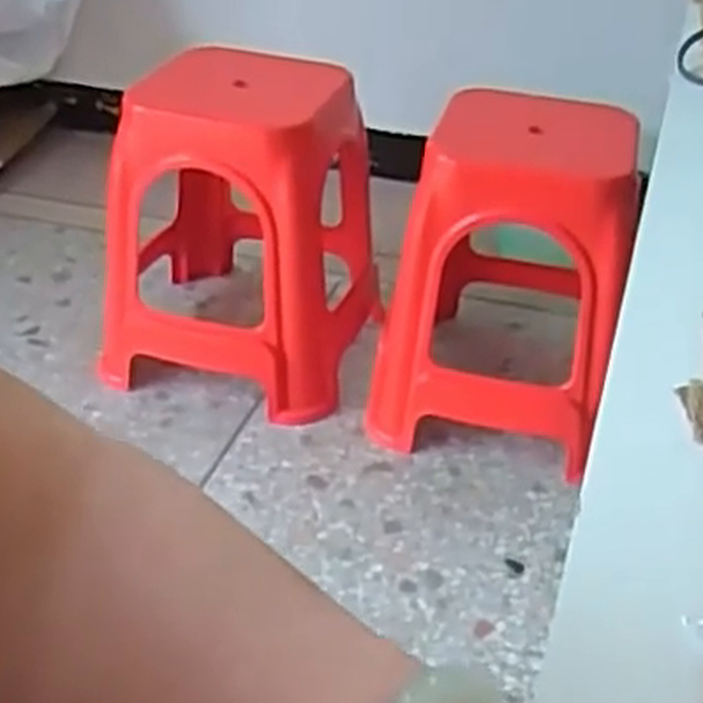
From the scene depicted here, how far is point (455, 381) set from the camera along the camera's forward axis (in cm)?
167.1

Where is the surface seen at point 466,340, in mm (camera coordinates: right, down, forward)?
(214, -20, 2065)

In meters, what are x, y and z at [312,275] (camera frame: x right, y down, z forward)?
(-0.060, -0.119, 1.741)

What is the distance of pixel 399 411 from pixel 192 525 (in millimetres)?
1461

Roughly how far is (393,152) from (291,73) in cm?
88.2

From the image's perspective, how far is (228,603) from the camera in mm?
264

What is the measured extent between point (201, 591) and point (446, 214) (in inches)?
52.55

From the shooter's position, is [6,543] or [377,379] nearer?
[6,543]

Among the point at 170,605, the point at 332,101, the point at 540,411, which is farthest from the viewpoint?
the point at 332,101

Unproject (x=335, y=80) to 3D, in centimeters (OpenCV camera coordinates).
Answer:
(-2.6, -44.1, 179.0)

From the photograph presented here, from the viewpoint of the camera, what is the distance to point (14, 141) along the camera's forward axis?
2.659 meters

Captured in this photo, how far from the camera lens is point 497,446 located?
172.6cm

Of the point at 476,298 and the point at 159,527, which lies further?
the point at 476,298

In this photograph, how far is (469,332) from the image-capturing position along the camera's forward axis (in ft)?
6.846

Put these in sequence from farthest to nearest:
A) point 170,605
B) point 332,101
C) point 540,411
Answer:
point 332,101 > point 540,411 > point 170,605

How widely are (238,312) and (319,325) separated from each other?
0.344 m

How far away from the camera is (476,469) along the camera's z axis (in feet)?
5.617

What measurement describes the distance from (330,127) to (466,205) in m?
0.386

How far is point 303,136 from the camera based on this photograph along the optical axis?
1.589 m

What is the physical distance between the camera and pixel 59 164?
8.252ft

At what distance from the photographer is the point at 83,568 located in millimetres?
267

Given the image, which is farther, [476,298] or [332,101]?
[476,298]

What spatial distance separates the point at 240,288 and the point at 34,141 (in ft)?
2.714
